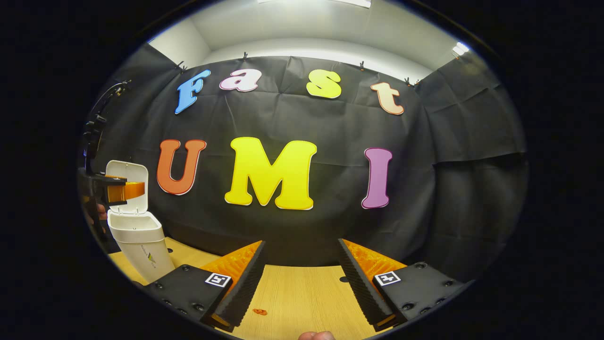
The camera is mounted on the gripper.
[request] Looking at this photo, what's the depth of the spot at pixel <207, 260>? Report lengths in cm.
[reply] 48.4cm
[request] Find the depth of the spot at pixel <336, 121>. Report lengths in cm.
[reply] 64.1cm
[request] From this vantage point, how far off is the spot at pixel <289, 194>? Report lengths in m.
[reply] 0.556m
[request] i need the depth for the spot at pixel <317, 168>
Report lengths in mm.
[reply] 576mm
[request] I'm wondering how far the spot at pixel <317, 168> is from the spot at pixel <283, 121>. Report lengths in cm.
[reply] 27.5cm
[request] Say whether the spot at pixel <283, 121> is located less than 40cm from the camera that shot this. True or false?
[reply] False
